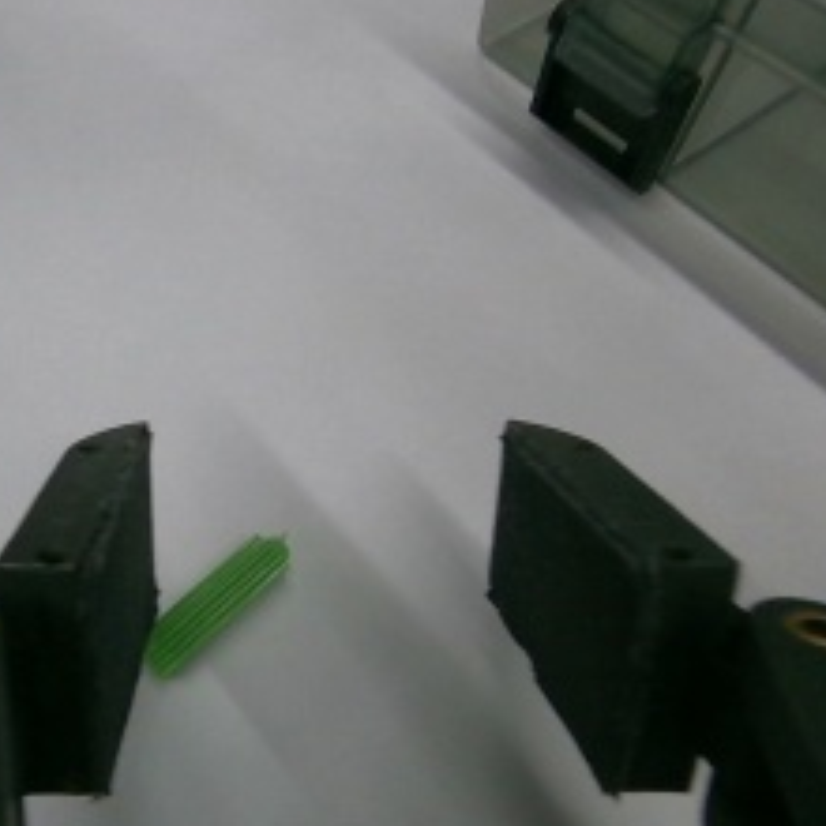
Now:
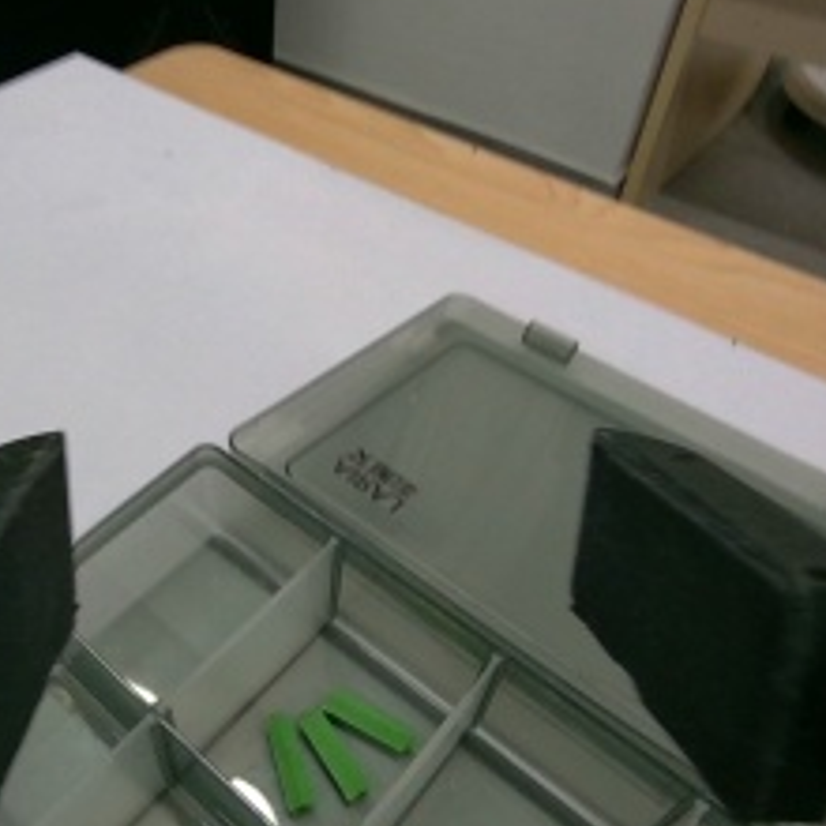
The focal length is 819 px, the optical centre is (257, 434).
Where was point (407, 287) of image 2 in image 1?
out of view
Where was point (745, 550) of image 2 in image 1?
on the gripper
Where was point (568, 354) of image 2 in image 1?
out of view
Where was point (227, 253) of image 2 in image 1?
out of view
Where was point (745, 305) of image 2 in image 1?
out of view
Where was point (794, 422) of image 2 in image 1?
out of view
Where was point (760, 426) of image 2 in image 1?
out of view
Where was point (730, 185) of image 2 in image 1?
out of view
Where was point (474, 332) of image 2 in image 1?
out of view
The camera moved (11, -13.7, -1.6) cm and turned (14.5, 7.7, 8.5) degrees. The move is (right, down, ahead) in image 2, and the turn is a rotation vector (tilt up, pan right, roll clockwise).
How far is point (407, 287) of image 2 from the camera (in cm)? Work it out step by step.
Match in image 1: out of view, so can't triangulate
Estimated depth: about 34.2 cm
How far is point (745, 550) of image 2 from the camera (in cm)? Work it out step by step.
Match in image 1: it moves with the camera, so can't triangulate
Estimated depth: about 7.6 cm
